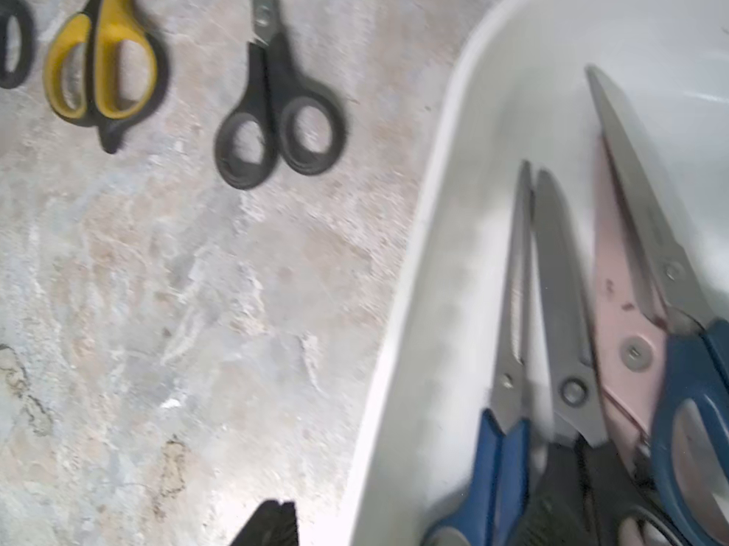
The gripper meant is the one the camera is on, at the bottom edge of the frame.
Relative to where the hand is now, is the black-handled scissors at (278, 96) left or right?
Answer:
Confirmed: left.
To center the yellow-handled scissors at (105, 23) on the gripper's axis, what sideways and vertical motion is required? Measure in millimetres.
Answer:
It's 152 millimetres to the left and 68 millimetres up.
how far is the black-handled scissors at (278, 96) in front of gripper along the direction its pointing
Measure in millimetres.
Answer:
174 millimetres forward.
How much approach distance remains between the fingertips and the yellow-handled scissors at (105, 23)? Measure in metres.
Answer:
0.209 metres or so.
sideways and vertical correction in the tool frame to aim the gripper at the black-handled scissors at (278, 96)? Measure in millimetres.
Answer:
Aligning the claw with the black-handled scissors at (278, 96) in the tool frame takes 58 millimetres to the left and 41 millimetres up.
